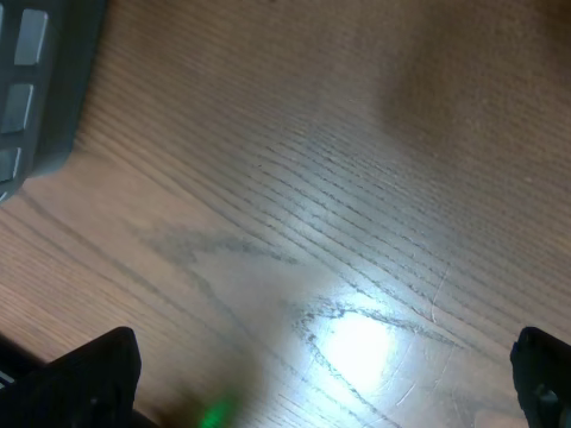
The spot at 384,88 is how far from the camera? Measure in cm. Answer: 19.0 cm.
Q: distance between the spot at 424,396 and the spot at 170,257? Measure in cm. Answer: 18.7 cm.
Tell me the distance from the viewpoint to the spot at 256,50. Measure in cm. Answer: 20.8 cm.
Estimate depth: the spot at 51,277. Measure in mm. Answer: 316 mm.
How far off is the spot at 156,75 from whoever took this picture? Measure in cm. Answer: 23.3 cm.
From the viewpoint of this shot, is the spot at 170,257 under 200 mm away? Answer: Nope.
